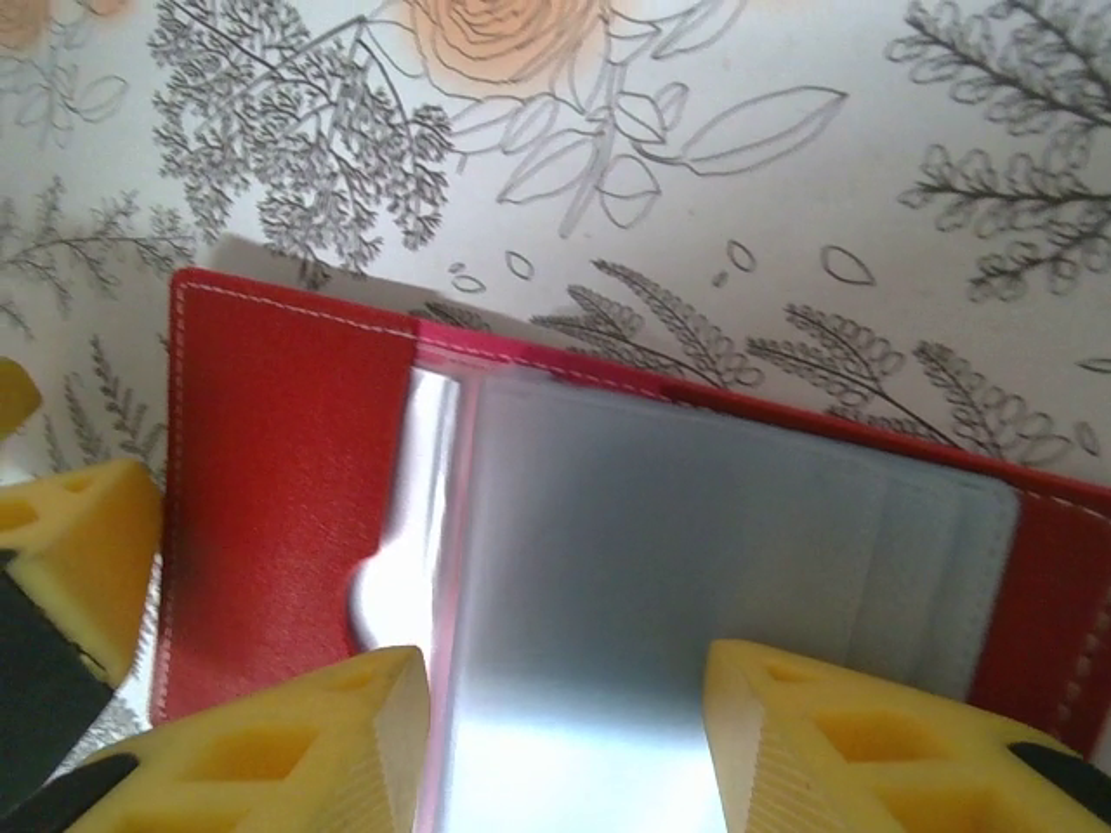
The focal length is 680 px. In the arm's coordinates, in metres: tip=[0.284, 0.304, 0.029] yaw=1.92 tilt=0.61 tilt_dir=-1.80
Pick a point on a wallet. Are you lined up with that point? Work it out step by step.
Wallet: at (962, 589)
Where the gripper would land, going straight down: (583, 661)
Error right in the picture ≈ 0.046 m
Error up in the picture ≈ 0.016 m
Picture right, in the arm's axes = (cos(yaw), sin(yaw)) = (cos(1.92), sin(1.92)) = (-0.342, 0.940)
Picture up, in the arm's axes = (-sin(yaw), cos(yaw)) = (-0.940, -0.342)
Move = error right * picture right + error up * picture up = 0.046 * (-0.342, 0.940) + 0.016 * (-0.940, -0.342) = (-0.031, 0.038) m
Target = tip + move = (0.284, 0.304) + (-0.031, 0.038) = (0.253, 0.342) m
Distance to move = sqrt((-0.031)^2 + 0.038^2) = 0.049 m
Lined up (within 0.02 m)? 0.049 >= 0.02, so no
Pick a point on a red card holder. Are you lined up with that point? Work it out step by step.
Red card holder: at (287, 377)
Where the gripper would land, going straight down: (583, 661)
Error right in the picture ≈ -0.061 m
Error up in the picture ≈ 0.039 m
Picture right, in the arm's axes = (cos(yaw), sin(yaw)) = (cos(1.92), sin(1.92)) = (-0.342, 0.940)
Picture up, in the arm's axes = (-sin(yaw), cos(yaw)) = (-0.940, -0.342)
Move = error right * picture right + error up * picture up = -0.061 * (-0.342, 0.940) + 0.039 * (-0.940, -0.342) = (-0.016, -0.071) m
Target = tip + move = (0.284, 0.304) + (-0.016, -0.071) = (0.268, 0.233) m
Distance to move = sqrt((-0.016)^2 + (-0.071)^2) = 0.073 m
Lined up (within 0.02 m)? 0.073 >= 0.02, so no
